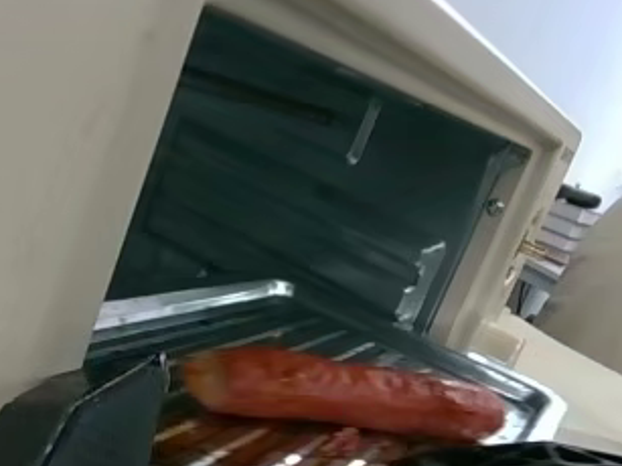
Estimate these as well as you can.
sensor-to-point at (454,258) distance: 37.4 centimetres.
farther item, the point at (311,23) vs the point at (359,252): The point at (359,252).
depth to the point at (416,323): 38.9 centimetres.
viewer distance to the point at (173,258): 43.1 centimetres.
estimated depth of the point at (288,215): 40.9 centimetres.
